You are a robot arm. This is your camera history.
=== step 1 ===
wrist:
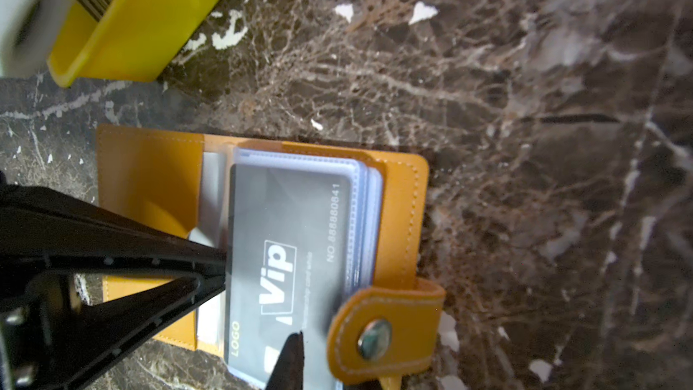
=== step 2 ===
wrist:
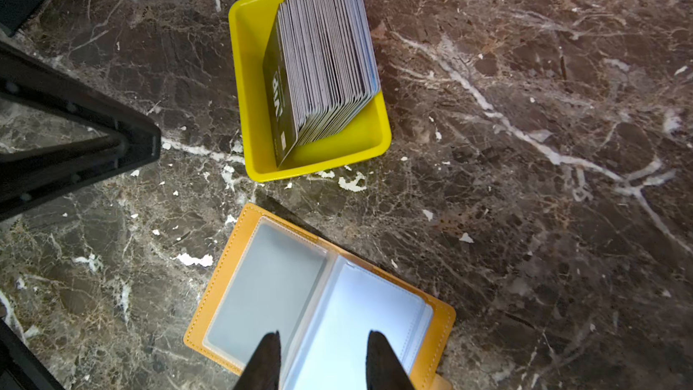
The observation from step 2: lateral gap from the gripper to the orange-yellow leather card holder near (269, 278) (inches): 1.4 left
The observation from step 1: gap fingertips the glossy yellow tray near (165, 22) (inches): 5.4
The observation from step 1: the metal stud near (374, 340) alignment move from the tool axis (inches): 0.7 right, then 0.4 up
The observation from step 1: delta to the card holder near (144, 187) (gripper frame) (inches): 3.5 left, then 0.9 up, then 2.7 forward
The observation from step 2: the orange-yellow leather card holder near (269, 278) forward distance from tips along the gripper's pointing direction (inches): 3.6
